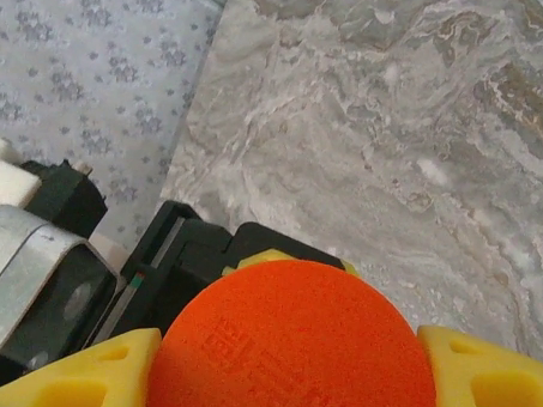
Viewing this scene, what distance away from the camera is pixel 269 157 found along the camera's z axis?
52.6 centimetres

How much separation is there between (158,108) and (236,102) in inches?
7.55

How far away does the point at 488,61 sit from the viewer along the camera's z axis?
13.85 inches

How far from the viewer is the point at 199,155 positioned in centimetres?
64.5

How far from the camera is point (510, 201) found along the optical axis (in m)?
0.31

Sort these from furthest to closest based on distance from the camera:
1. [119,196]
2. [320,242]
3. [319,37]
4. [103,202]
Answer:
[119,196], [319,37], [320,242], [103,202]

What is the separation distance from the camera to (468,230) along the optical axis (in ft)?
1.08

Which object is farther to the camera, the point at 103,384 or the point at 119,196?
the point at 119,196

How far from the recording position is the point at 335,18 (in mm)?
506

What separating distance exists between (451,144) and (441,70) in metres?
0.07

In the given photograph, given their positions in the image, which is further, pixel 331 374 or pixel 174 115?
pixel 174 115

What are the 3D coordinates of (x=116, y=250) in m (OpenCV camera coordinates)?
(-0.056, 0.017, 0.170)

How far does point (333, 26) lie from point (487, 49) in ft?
0.64

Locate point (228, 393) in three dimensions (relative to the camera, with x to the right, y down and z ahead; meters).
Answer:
(-0.007, 0.031, 0.079)

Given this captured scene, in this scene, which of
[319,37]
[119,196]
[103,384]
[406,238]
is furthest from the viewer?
[119,196]

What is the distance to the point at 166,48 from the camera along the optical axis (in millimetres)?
735

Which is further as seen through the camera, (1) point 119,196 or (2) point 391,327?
(1) point 119,196

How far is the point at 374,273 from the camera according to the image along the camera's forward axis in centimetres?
38.0

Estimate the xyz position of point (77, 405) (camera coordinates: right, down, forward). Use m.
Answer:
(-0.029, 0.030, 0.072)

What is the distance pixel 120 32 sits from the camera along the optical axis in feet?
2.26

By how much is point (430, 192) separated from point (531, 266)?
9.3cm

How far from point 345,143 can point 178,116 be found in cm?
40.4

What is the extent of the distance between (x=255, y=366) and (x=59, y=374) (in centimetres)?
3.1
